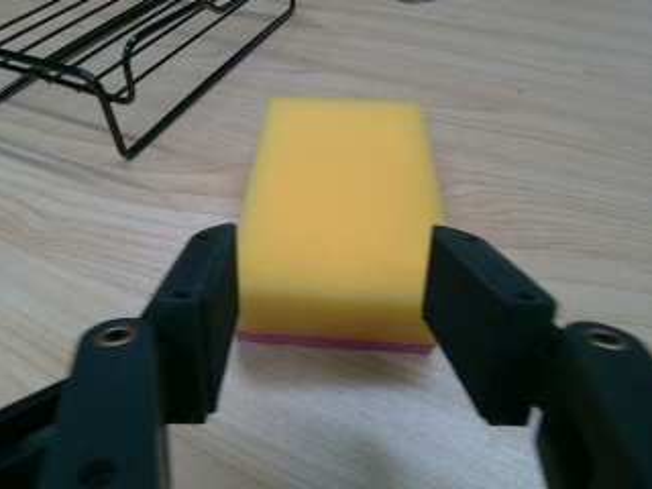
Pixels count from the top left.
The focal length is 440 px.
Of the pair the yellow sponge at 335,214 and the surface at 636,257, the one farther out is the surface at 636,257.
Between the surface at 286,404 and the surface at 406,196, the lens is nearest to the surface at 286,404.
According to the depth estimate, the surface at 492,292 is 76 millimetres from the camera.
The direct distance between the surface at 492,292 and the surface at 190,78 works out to 245 millimetres.
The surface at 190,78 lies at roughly 265 millimetres from the camera.
